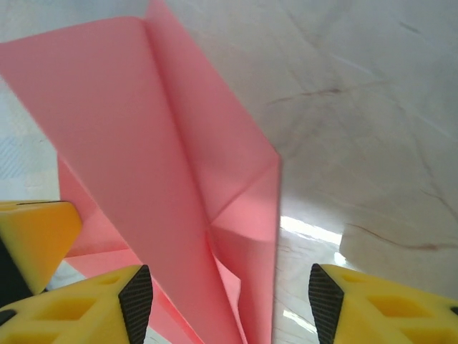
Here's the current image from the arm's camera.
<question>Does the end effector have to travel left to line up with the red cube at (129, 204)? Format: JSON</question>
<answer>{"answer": null}</answer>
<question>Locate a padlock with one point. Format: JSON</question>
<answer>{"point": null}</answer>
<question>Find the plane and give the pixel. Format: JSON</question>
<answer>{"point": [143, 122]}</answer>
